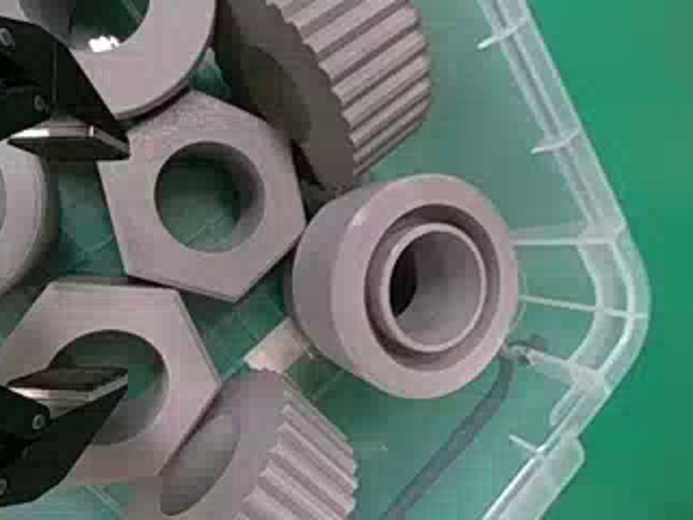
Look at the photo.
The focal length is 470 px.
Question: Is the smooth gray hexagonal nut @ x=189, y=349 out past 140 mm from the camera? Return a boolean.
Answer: true

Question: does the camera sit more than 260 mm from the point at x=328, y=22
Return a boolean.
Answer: false

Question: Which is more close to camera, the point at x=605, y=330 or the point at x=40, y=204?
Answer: point at x=40, y=204

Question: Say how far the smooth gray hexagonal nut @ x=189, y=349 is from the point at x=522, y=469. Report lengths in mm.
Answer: 150

